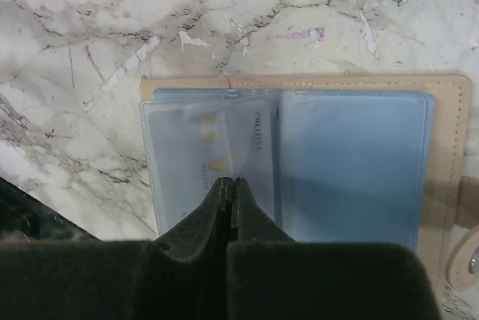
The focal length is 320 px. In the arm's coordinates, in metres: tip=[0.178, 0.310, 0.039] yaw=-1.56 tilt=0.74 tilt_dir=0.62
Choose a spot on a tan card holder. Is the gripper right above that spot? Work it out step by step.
Tan card holder: at (464, 201)
Spot straight below the gripper: (257, 168)
Error right in the picture ≈ 0.092 m
Error up in the picture ≈ 0.001 m
Picture right, in the arm's axes = (cos(yaw), sin(yaw)) = (cos(-1.56), sin(-1.56)) = (0.011, -1.000)
Picture up, in the arm's axes = (-sin(yaw), cos(yaw)) = (1.000, 0.011)
Move = error right · picture right + error up · picture up = 0.092 · (0.011, -1.000) + 0.001 · (1.000, 0.011) = (0.002, -0.092) m
Target = tip + move = (0.178, 0.310) + (0.002, -0.092) = (0.180, 0.218) m
Distance to move = √(0.002² + (-0.092)²) = 0.092 m
Lined up (within 0.02 m)? 0.092 ≥ 0.02, so no
